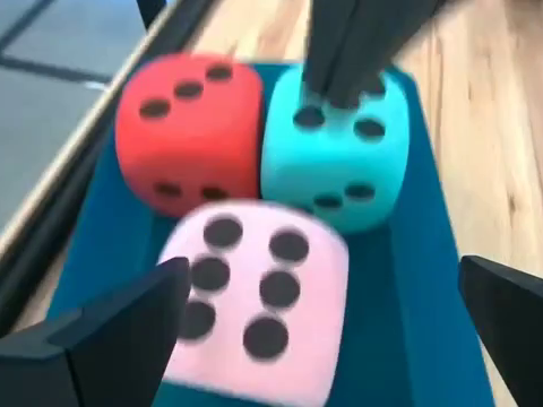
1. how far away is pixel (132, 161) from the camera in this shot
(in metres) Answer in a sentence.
Pixel (132, 161) has a depth from the camera of 0.204 metres.
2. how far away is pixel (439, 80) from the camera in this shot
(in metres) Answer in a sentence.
Pixel (439, 80) has a depth from the camera of 0.332 metres.
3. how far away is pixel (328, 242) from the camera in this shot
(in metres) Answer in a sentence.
Pixel (328, 242) has a depth from the camera of 0.159 metres.
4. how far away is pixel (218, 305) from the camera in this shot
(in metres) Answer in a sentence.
Pixel (218, 305) has a depth from the camera of 0.145 metres.
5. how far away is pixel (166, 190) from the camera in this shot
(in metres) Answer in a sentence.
Pixel (166, 190) has a depth from the camera of 0.222 metres.
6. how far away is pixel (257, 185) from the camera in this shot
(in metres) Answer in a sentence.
Pixel (257, 185) has a depth from the camera of 0.221 metres.
